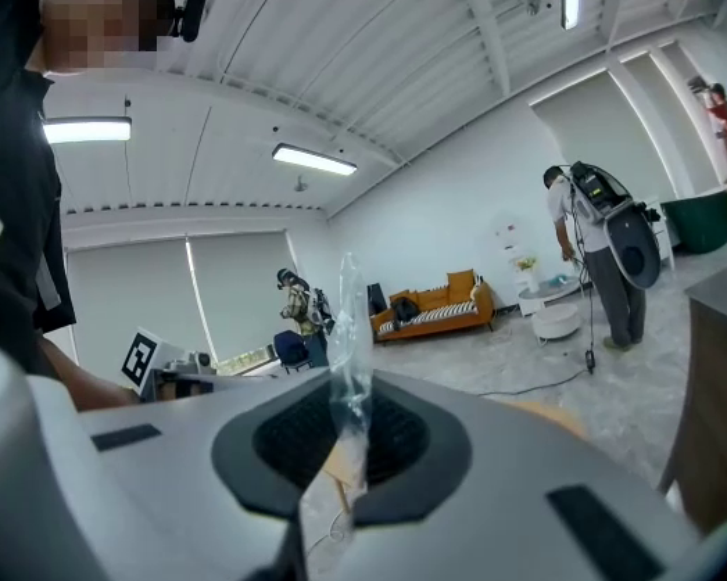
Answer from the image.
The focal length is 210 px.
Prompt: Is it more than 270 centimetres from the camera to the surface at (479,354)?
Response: no

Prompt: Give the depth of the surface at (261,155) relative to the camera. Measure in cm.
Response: 199.0 centimetres

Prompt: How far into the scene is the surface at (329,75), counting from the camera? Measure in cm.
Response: 126.9 centimetres

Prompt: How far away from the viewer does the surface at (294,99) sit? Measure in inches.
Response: 55.3 inches

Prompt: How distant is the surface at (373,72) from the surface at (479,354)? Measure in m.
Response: 2.985 metres

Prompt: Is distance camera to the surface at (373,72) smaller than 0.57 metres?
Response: no

